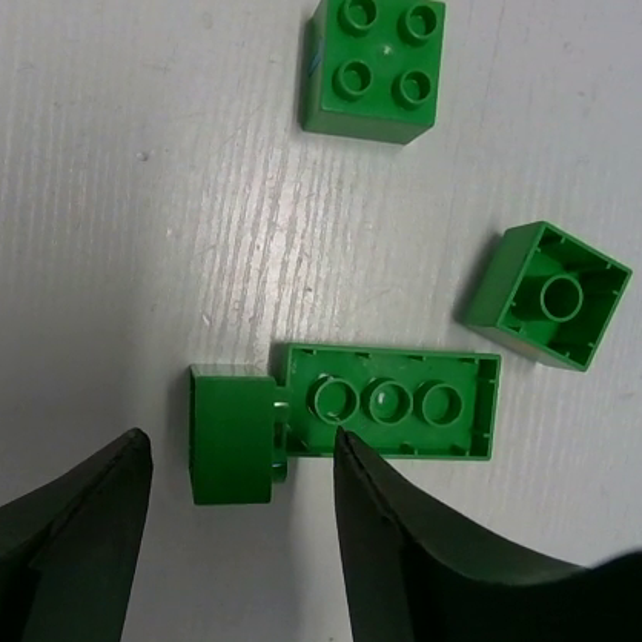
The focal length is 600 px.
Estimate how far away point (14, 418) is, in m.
0.17
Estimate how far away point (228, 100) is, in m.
0.17
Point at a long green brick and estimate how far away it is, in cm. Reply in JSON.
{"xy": [389, 401], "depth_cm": 17.5}
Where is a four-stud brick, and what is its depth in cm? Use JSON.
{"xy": [373, 68], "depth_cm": 15.3}
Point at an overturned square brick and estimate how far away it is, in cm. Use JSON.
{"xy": [542, 297], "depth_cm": 16.5}
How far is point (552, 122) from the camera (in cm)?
18.2
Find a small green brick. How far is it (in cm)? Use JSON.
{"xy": [234, 436], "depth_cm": 14.5}
